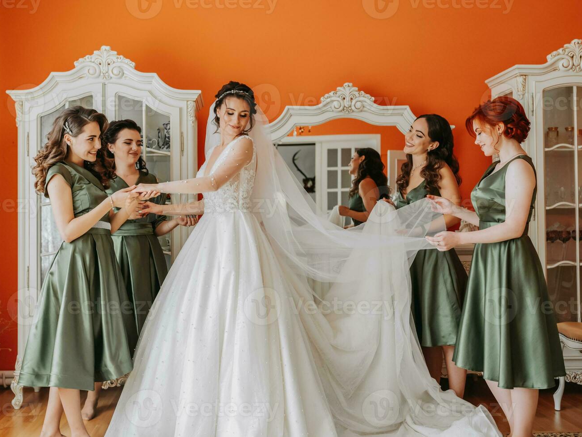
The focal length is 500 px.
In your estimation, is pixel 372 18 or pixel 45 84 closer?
pixel 45 84

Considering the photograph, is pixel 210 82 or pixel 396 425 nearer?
pixel 396 425

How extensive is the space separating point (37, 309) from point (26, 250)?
969 millimetres

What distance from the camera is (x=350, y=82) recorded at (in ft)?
12.3

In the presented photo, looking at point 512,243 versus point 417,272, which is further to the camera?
point 417,272

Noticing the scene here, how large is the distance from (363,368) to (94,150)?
1.75m

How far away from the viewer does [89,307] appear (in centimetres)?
238

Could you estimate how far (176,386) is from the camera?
228 centimetres

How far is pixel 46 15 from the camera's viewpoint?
3.74m

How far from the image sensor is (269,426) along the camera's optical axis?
2.13m

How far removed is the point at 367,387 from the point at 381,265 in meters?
0.62

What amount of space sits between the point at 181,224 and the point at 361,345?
1321mm

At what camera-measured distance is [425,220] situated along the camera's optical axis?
8.70ft

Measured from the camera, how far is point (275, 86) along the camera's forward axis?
3.78 metres

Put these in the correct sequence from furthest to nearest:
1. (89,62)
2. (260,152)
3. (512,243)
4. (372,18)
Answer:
(372,18) → (89,62) → (260,152) → (512,243)

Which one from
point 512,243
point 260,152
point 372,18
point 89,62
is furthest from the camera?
point 372,18

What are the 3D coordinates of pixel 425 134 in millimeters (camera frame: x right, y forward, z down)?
(793, 2977, -497)

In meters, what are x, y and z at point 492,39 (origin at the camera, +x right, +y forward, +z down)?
(1.54, 3.84, -1.37)

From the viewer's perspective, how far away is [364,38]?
3.82 meters

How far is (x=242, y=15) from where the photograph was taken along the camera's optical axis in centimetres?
380

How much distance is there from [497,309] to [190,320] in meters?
1.38

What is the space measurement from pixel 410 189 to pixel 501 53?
1.64 m

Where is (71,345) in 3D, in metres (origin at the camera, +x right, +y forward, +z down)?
(-1.01, 2.32, 0.58)
